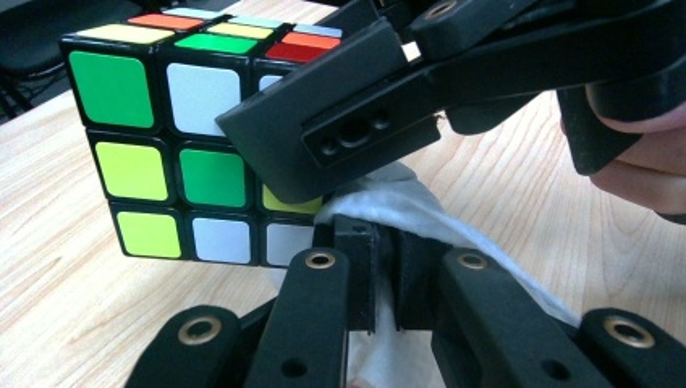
### In this picture, how far from the camera is the spot at (46, 354)?
17.9 cm

### Can you tell me which is farther away, the white wipe at (405, 212) or the spot at (12, 188)?
the spot at (12, 188)

### Is it more than 10 cm from the camera to the spot at (584, 230)? Reply YES or NO.
YES

### Estimate depth: the spot at (308, 241).
8.1 cm

### Let me know the depth of the spot at (288, 172).
6.1 cm

